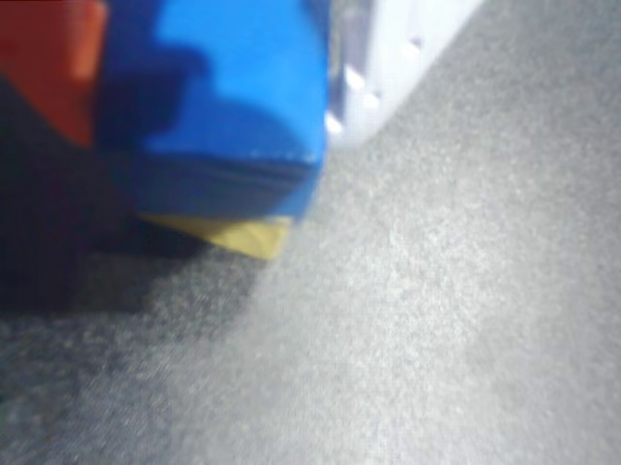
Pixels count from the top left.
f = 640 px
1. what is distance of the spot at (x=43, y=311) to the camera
8.4 centimetres
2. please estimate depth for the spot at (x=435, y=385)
8.9 centimetres
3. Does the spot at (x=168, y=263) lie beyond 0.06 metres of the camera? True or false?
true
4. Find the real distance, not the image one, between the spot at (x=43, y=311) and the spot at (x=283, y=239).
3.5 centimetres
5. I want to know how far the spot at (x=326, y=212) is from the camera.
9.2 centimetres
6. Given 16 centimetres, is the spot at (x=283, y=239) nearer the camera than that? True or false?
true
